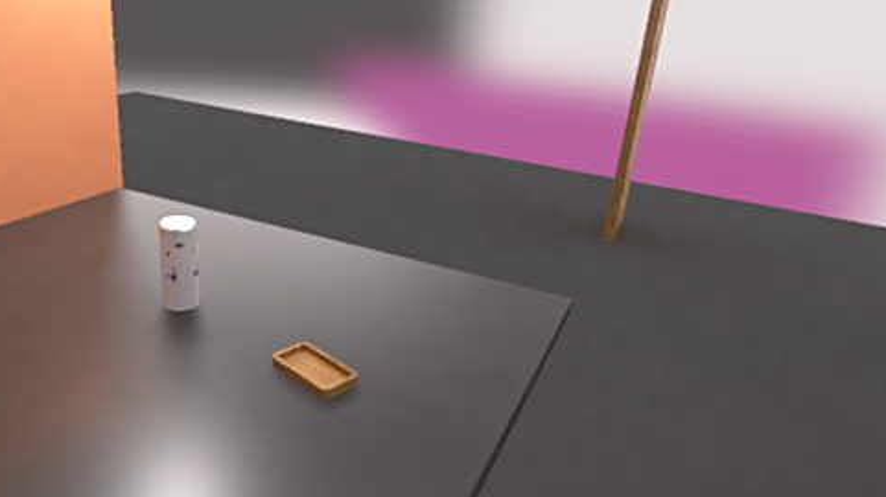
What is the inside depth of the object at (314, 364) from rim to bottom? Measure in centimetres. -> 1.1
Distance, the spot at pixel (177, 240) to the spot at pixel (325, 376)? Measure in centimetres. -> 29.3
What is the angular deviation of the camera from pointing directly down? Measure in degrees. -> 69
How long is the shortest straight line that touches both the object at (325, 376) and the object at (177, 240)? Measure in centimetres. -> 19.1
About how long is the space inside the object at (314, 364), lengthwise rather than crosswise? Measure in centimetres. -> 9.9
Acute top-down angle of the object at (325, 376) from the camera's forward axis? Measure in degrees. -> 52
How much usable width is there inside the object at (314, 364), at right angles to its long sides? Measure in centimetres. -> 4.9
